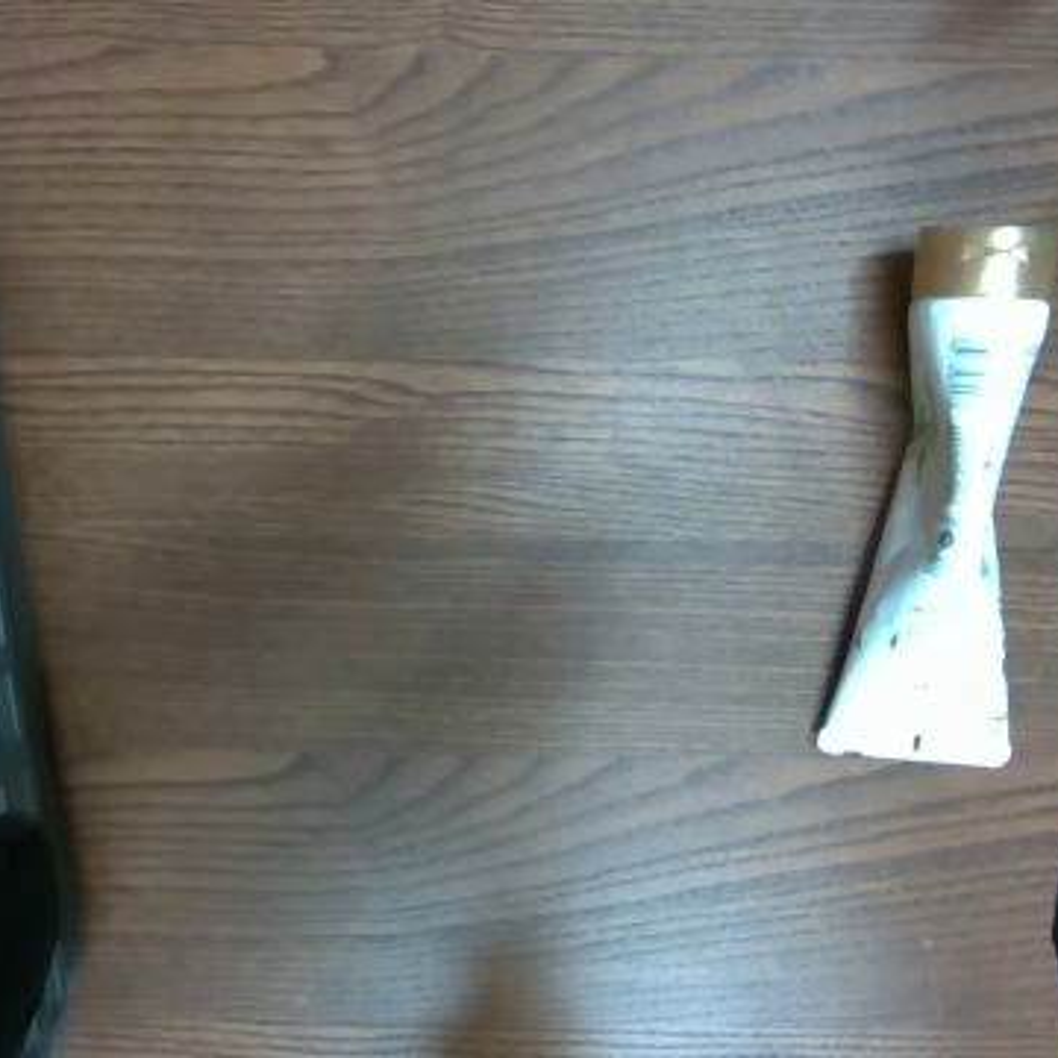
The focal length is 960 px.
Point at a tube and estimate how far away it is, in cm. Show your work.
Pixel: (921, 700)
Edge pixels: (912, 761), (961, 228)
Span in pixels = √((961 − 912)² + (761 − 228)²) = 535 px
Real span ≈ 20.4 cm
Distance = focal length × real span ÷ span in pixels = 960 × 20.4 ÷ 535 = 36.6 cm
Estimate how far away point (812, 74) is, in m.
0.379
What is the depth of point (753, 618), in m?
0.397
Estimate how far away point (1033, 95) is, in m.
0.380
